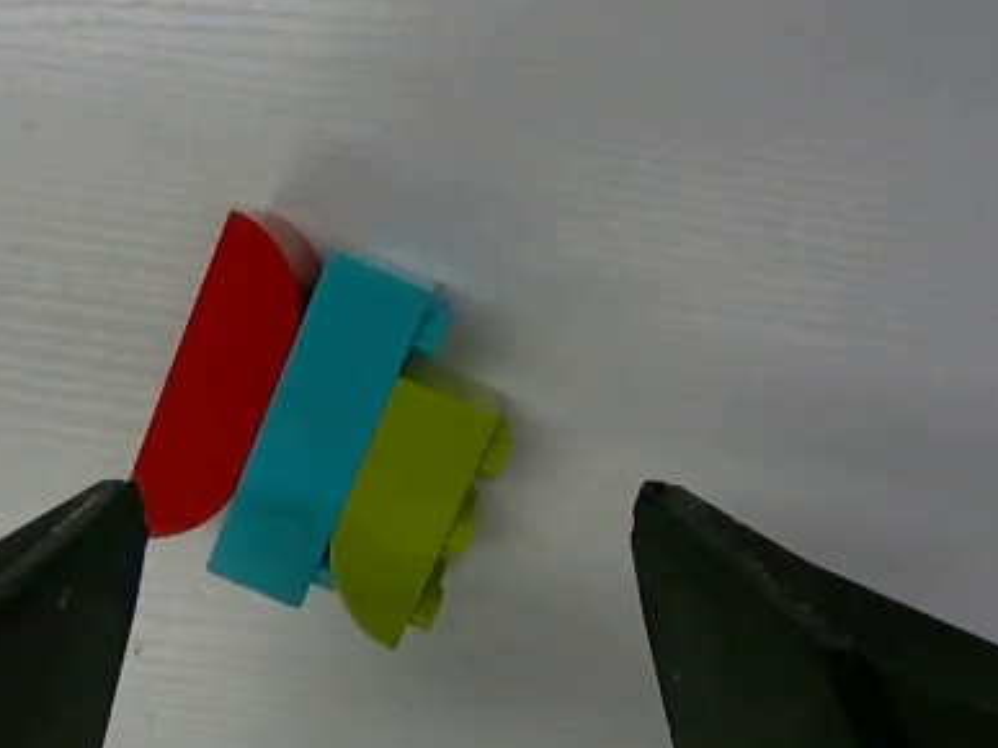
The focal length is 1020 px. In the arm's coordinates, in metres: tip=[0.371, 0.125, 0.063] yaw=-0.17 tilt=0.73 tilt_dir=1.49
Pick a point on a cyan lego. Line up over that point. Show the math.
Cyan lego: pixel (372, 315)
Spot straight below the gripper: (399, 458)
Error right in the picture ≈ -0.005 m
Error up in the picture ≈ 0.025 m
Picture right, in the arm's axes = (cos(yaw), sin(yaw)) = (cos(-0.17), sin(-0.17)) = (0.986, -0.169)
Picture up, in the arm's axes = (-sin(yaw), cos(yaw)) = (0.169, 0.986)
Move = error right × picture right + error up × picture up = -0.005 × (0.986, -0.169) + 0.025 × (0.169, 0.986) = (-0.001, 0.025) m
New position = tip + move = (0.371, 0.125) + (-0.001, 0.025) = (0.370, 0.150) m
Length of the move = √((-0.001)² + 0.025²) = 0.025 m
Lined up to begin with (within 0.02 m)? 0.025 ≥ 0.02, so no
